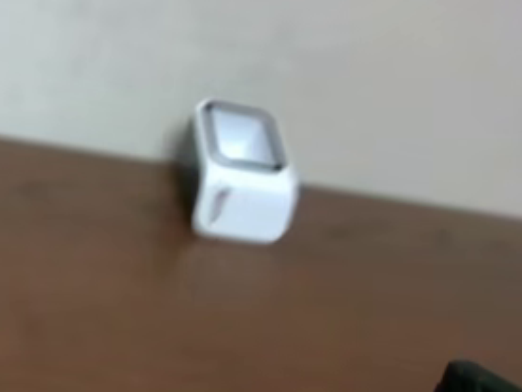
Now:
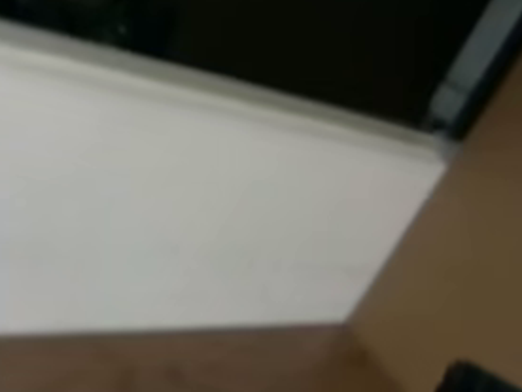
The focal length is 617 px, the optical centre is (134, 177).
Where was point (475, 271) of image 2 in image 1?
out of view
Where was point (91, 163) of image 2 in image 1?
out of view
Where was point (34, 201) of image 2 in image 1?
out of view
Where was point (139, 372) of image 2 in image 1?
[452, 239]
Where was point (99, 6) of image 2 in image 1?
out of view
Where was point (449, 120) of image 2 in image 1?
out of view
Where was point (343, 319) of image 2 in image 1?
out of view
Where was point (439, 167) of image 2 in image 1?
out of view
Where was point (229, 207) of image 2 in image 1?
out of view
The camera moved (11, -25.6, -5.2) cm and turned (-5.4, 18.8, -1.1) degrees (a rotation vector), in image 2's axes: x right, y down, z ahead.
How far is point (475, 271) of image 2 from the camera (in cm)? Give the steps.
In image 1: out of view, so can't triangulate
Estimated depth: about 94.5 cm
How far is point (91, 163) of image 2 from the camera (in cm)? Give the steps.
In image 1: out of view, so can't triangulate
Estimated depth: about 67.2 cm
